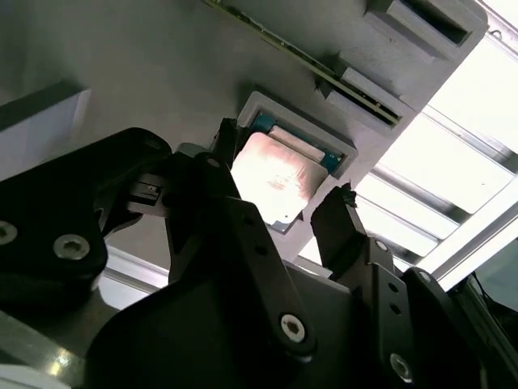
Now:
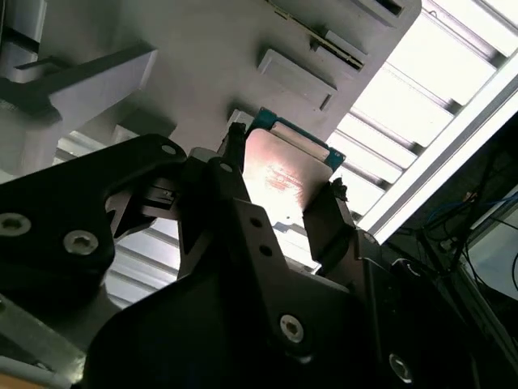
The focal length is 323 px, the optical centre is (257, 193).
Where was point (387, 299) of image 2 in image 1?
on the gripper
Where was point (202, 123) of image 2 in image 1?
hidden
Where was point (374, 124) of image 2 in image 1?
[403, 185]
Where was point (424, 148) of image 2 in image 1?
[470, 215]
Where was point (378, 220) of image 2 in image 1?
hidden
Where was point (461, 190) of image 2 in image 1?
hidden
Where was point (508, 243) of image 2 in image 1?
[514, 259]
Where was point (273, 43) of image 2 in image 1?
[260, 81]
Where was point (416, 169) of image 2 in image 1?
[460, 238]
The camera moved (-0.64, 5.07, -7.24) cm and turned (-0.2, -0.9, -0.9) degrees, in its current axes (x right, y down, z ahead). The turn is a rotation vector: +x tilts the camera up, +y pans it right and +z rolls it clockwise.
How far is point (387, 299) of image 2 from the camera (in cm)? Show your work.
Match in image 1: it moves with the camera, so can't triangulate
Depth ≈ 8.5 cm
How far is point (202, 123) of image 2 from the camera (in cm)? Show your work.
Match in image 1: hidden, so can't triangulate
Depth ≈ 25.3 cm
